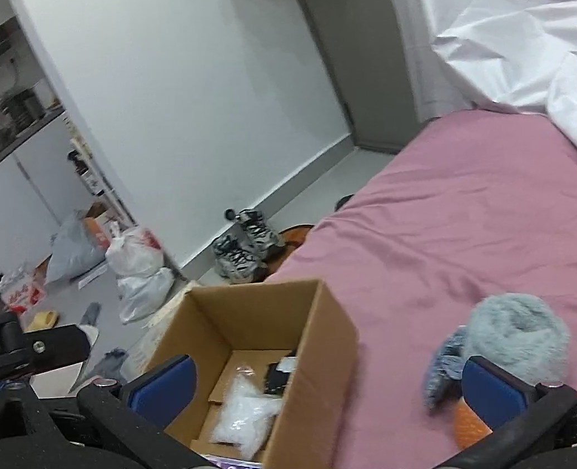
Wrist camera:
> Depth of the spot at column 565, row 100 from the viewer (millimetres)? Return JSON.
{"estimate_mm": 488}
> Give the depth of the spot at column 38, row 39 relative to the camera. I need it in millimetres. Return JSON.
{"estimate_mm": 981}
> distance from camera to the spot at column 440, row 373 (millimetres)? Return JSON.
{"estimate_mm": 265}
